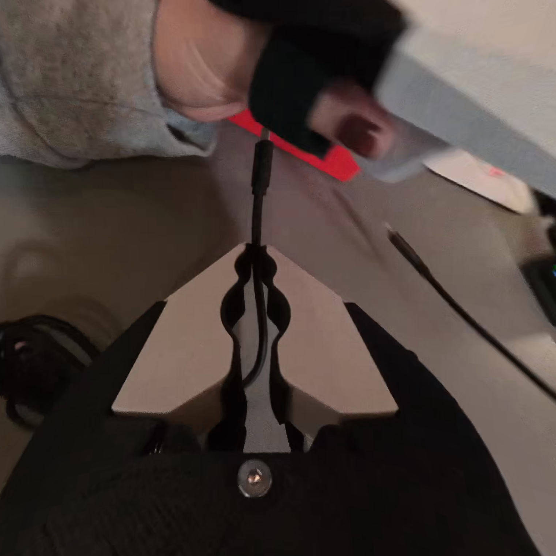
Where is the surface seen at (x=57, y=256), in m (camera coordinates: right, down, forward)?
(-0.119, -0.012, 0.150)

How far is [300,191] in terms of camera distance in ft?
0.776

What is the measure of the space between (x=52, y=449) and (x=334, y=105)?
0.333ft

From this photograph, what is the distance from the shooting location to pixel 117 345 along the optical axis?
0.078 m

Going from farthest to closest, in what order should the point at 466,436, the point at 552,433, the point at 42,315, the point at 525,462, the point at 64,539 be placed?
the point at 552,433
the point at 525,462
the point at 42,315
the point at 466,436
the point at 64,539

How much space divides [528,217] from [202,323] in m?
0.425

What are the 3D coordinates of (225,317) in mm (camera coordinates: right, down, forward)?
(-17, 12, 92)

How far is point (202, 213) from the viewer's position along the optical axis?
0.195m

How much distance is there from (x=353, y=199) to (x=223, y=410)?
0.224 m

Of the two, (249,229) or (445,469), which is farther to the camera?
(249,229)

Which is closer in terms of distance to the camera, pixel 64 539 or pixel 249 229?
pixel 64 539

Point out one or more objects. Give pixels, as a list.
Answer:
- gripped cable (258,211)
- loose cable (469,317)

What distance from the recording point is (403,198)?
285 millimetres

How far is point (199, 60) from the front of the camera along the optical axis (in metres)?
0.102

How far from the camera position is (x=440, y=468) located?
0.058 metres

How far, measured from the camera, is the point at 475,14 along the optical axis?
0.050 metres

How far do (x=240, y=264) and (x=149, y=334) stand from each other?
47 mm

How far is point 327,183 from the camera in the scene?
252 millimetres
